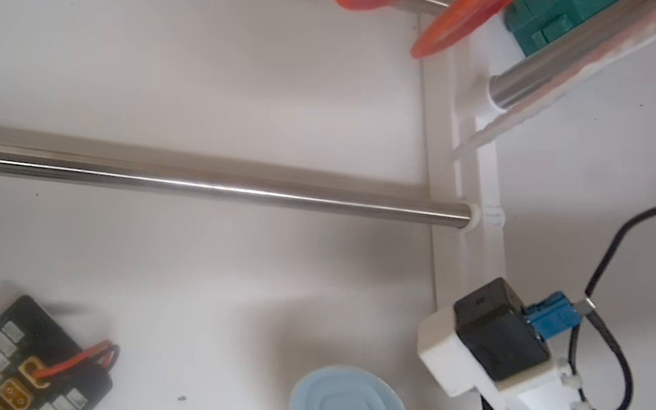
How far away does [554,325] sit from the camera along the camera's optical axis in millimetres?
220

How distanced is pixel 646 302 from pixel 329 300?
1.143 ft

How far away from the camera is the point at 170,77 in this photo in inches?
11.78

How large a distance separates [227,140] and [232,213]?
0.048 m

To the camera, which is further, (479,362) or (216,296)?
(216,296)

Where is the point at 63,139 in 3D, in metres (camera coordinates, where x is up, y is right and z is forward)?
(0.038, -0.159, 0.253)

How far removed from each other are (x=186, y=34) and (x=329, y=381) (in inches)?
9.18

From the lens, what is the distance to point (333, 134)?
1.173 ft

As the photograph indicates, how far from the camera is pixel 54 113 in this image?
10.00 inches

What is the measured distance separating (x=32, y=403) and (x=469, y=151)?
330mm

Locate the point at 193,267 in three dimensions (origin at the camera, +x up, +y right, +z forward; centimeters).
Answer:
(-3.7, -8.6, 27.5)

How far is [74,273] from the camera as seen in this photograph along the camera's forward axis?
237 mm

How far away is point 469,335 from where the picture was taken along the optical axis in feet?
0.705

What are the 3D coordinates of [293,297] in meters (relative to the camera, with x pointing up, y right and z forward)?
(-0.059, -0.025, 0.306)

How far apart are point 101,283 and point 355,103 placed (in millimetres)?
229

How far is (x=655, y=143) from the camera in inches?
22.43

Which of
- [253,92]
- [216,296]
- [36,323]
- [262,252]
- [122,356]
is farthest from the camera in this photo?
[253,92]

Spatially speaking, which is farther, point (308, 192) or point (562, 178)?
point (562, 178)

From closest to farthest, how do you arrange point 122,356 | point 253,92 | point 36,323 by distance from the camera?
point 36,323
point 122,356
point 253,92

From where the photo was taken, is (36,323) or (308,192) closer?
(36,323)

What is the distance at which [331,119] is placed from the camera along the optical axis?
360 millimetres

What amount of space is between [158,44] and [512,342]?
0.263m

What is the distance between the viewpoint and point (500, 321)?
0.691ft
